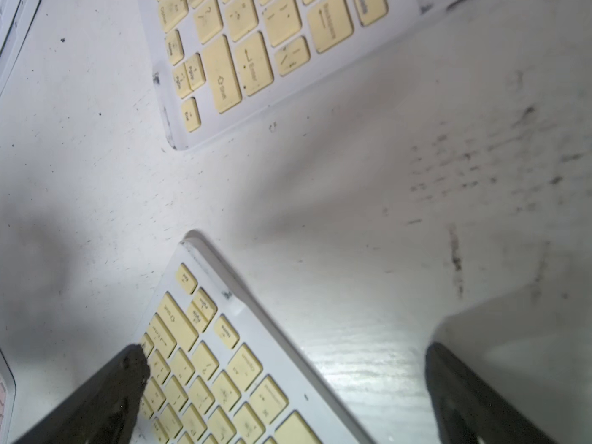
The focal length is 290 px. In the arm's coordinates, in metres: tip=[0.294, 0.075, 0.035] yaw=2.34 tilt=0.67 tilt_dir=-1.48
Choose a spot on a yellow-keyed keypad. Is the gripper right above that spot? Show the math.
Yellow-keyed keypad: pixel (239, 12)
Going straight down, the gripper lands at: (317, 326)
Error right in the image ≈ -0.036 m
Error up in the image ≈ 0.122 m
Image right, in the arm's axes = (cos(yaw), sin(yaw)) = (cos(2.34), sin(2.34)) = (-0.696, 0.718)
Image up, in the arm's axes = (-sin(yaw), cos(yaw)) = (-0.718, -0.696)
Move = error right * image right + error up * image up = -0.036 * (-0.696, 0.718) + 0.122 * (-0.718, -0.696) = (-0.063, -0.111) m
Target = tip + move = (0.294, 0.075) + (-0.063, -0.111) = (0.231, -0.036) m
Distance to move = sqrt((-0.063)^2 + (-0.111)^2) = 0.128 m
Lined up (within 0.02 m)? 0.128 >= 0.02, so no
